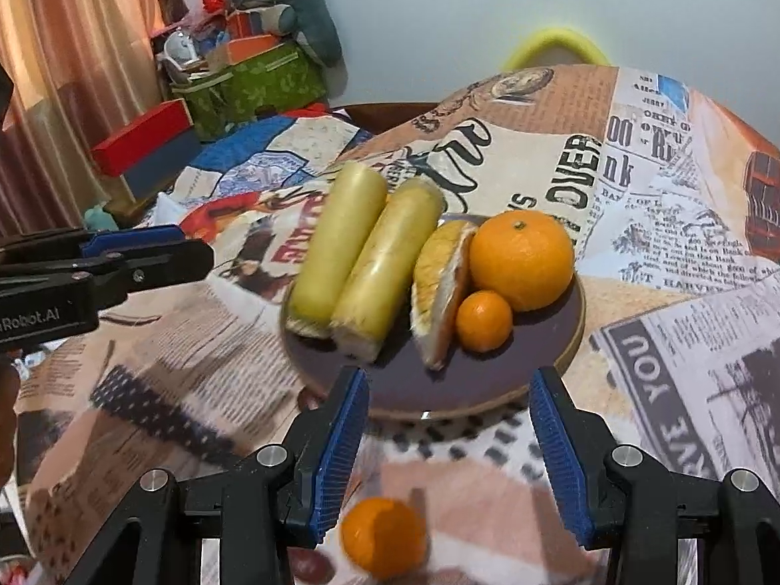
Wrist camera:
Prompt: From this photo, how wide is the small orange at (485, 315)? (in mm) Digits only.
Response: 32

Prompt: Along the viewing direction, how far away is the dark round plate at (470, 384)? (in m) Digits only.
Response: 0.213

